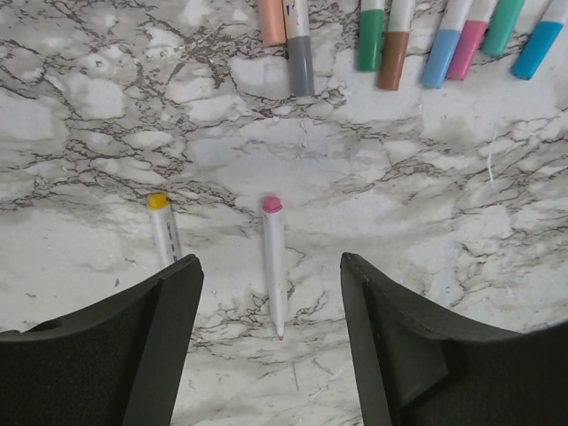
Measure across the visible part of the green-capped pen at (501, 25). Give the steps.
Real span ≈ 1.3 cm
Opposite edges: (491, 21), (512, 30)
Apparent span = sqrt((512 - 491)^2 + (30 - 21)^2) = 23 px
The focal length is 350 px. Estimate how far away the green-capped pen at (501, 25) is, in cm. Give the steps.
Distance = focal length * real span / apparent span = 350 * 1.3 / 23 = 19.8 cm
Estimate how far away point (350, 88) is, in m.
0.204
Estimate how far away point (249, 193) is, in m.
0.221
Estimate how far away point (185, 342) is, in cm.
12.3
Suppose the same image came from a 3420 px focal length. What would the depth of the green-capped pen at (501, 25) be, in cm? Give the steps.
Distance = focal length * real span / apparent span = 3420 * 1.3 / 23 = 193.3 cm
